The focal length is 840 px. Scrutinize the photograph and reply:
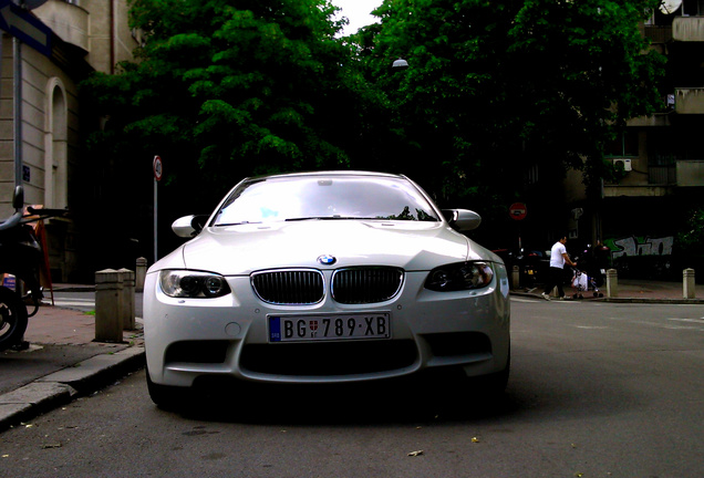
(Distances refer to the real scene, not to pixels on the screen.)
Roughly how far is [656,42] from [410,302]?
3246 cm

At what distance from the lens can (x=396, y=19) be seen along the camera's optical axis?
2895cm

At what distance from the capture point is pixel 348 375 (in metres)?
4.43

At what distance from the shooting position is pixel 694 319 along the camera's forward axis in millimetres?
12852

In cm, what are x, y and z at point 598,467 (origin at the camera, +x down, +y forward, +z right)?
(98, 357, 105)

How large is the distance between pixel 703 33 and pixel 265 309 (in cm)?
3255

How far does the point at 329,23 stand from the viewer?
28.6 m

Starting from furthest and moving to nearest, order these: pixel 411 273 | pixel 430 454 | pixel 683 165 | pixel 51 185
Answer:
1. pixel 683 165
2. pixel 51 185
3. pixel 411 273
4. pixel 430 454

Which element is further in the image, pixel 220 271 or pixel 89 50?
pixel 89 50

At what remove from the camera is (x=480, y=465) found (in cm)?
361

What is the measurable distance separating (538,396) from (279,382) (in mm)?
1837

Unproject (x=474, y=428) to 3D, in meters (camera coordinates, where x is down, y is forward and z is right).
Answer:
(0.98, 4.34, 0.63)

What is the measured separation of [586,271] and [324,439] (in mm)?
21722

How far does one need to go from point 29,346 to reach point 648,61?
79.8 feet

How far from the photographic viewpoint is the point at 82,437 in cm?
433

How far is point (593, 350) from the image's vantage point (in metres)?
7.98

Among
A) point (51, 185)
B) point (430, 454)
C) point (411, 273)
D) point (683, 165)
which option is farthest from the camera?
point (683, 165)

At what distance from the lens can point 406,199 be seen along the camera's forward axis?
6.18m

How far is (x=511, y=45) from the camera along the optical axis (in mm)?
25219

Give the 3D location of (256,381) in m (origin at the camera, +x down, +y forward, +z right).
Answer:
(0.75, 4.41, -0.51)

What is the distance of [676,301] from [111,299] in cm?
1585

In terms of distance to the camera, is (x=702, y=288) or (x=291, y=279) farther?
(x=702, y=288)

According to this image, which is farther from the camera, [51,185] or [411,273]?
[51,185]
